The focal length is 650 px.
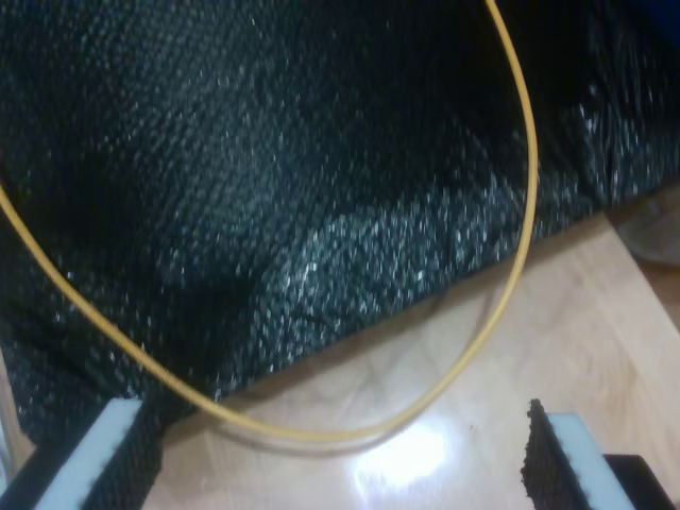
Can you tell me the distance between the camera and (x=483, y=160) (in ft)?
1.481

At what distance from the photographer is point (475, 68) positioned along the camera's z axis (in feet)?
1.564

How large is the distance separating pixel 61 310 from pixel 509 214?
0.295 metres

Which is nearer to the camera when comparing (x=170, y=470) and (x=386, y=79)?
(x=170, y=470)

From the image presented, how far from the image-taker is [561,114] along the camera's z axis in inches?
18.35

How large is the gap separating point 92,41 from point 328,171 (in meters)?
0.202

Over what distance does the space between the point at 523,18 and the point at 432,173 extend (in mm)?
150

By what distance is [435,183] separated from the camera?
445mm

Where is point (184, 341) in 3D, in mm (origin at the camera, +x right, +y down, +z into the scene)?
(-101, 55, 403)

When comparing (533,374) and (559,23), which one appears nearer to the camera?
(533,374)

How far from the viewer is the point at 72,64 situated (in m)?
0.472

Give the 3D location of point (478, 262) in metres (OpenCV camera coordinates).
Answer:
(0.086, 0.007, 0.427)

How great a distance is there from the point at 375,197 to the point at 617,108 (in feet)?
0.615

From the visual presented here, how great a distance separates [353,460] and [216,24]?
32.6cm

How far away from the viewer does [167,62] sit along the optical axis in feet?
1.556

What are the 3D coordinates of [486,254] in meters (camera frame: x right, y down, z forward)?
(0.092, 0.001, 0.429)

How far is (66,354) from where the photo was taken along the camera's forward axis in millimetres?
390

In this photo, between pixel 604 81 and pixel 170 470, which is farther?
pixel 604 81

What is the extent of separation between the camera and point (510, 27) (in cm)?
49.0

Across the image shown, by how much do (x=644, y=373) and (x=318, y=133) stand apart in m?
0.271

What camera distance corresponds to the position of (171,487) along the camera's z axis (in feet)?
1.324
